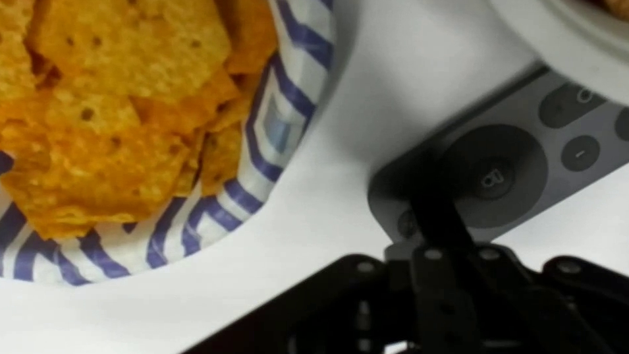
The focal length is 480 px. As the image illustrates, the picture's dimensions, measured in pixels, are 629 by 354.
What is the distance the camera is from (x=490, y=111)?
0.150 meters

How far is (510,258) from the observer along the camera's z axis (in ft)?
0.408

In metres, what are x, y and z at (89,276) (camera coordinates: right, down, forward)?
(-0.064, 0.028, 0.140)

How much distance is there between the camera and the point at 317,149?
0.163 metres

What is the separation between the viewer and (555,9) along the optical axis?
3.75 inches

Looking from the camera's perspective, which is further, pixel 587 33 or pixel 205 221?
pixel 205 221

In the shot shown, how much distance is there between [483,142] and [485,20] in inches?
1.49

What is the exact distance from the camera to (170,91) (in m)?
0.131

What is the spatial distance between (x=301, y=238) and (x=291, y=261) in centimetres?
1.1

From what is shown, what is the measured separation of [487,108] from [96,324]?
16.6cm

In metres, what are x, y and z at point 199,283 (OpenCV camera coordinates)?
(-0.043, 0.040, 0.185)

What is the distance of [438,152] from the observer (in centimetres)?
15.6

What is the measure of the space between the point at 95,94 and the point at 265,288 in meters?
0.092

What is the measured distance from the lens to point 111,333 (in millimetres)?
196

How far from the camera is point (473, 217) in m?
0.166

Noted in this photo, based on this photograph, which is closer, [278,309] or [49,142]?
[278,309]

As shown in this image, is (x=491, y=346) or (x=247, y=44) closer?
(x=491, y=346)

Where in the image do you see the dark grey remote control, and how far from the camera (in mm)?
(579, 132), 152 mm
